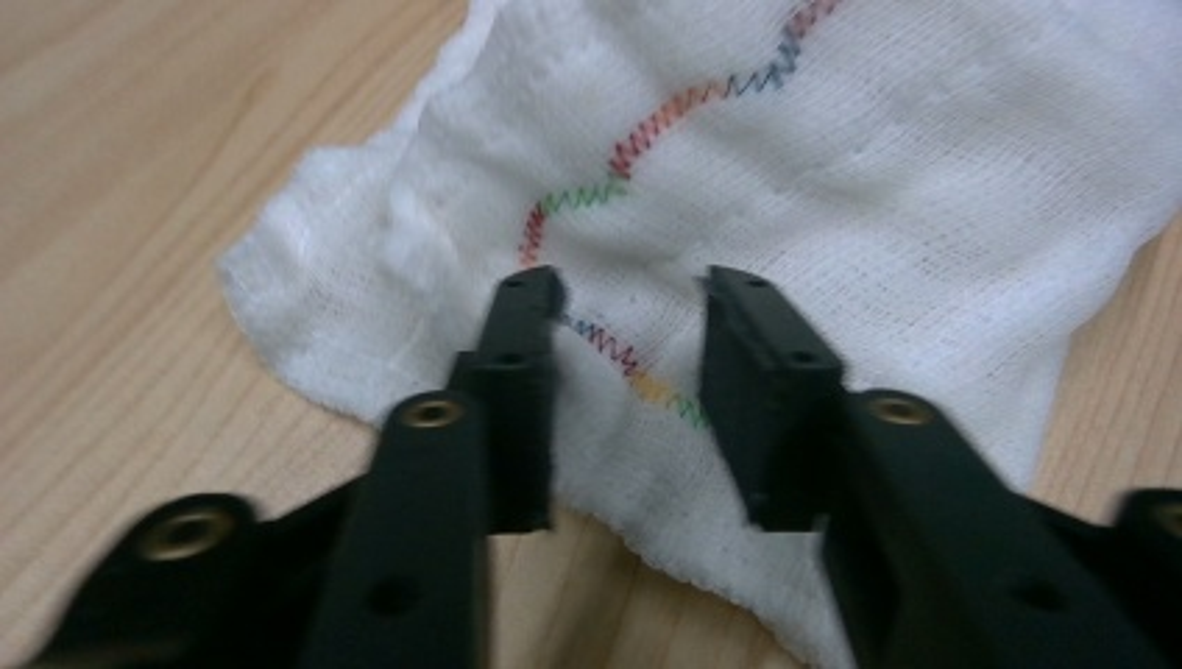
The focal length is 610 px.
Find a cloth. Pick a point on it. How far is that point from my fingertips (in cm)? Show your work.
Where the fingertips would meet: at (645, 345), depth ≈ 11.2 cm
Cloth: at (932, 182), depth ≈ 10.8 cm
Ahead = object depth - fingertip depth = 10.8 - 11.2 = -0.4 cm
Right of the fingertips ≈ 5.2 cm
Down from the fingertips ≈ -2.9 cm
Total distance = √(ahead² + right² + down²) = √((-0.4)² + 5.2² + (-2.9)²) = 6.0 cm
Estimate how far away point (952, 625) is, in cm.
4.9
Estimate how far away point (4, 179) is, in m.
0.140
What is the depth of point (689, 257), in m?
0.106
